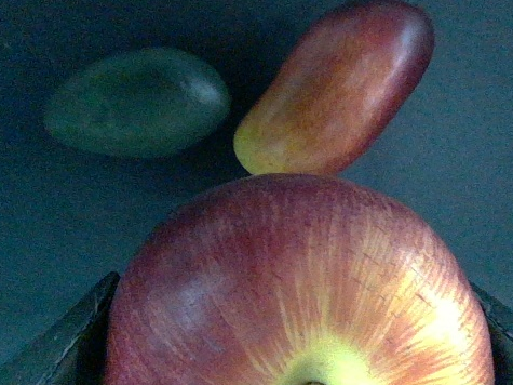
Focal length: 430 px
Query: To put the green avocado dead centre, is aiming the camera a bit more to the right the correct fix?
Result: no
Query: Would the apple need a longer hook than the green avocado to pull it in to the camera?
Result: no
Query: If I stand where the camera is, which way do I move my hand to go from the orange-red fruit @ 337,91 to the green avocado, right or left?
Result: left
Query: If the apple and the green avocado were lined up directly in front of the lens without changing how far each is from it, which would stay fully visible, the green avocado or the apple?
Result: the apple
